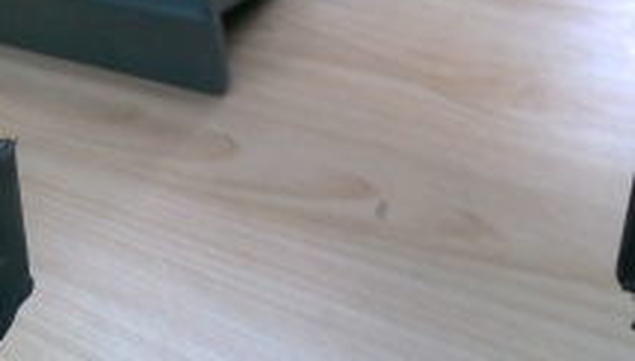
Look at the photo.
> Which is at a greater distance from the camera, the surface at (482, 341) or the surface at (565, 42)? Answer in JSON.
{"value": "surface at (565, 42)"}
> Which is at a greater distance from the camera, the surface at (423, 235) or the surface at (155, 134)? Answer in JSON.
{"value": "surface at (155, 134)"}
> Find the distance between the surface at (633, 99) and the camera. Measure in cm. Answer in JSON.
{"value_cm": 22.7}
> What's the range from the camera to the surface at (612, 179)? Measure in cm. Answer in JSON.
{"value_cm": 20.8}
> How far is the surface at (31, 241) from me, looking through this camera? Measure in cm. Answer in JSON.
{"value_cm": 20.1}
